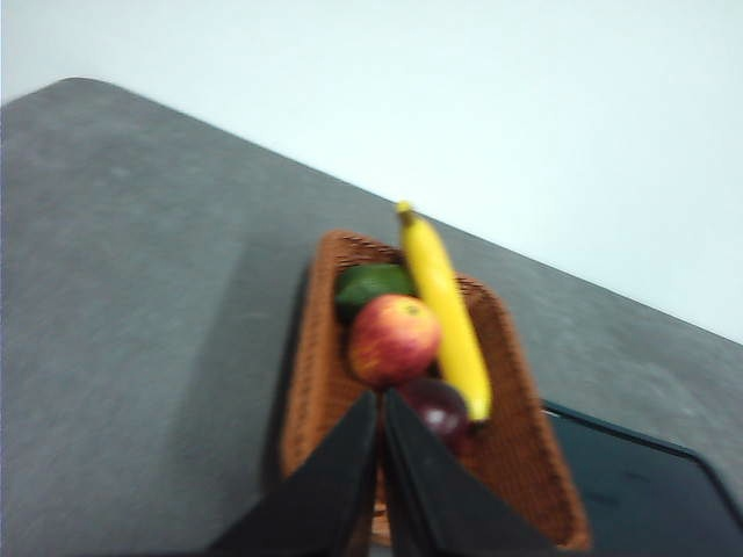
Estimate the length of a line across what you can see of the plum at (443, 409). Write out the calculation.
Actual size ≈ 5.0 cm
Opposite edges: (413, 379), (467, 433)
Size in the image = √((467 - 413)² + (433 - 379)²) = 76 px
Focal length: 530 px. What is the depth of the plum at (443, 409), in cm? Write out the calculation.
Depth = focal length · actual size / size in the image = 530 · 5.0 / 76 = 34.9 cm
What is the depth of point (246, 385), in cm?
37.7
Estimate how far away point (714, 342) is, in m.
0.91
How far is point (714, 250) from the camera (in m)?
0.84
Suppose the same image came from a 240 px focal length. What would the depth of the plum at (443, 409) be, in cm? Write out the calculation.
Depth = focal length · actual size / size in the image = 240 · 5.0 / 76 = 15.8 cm
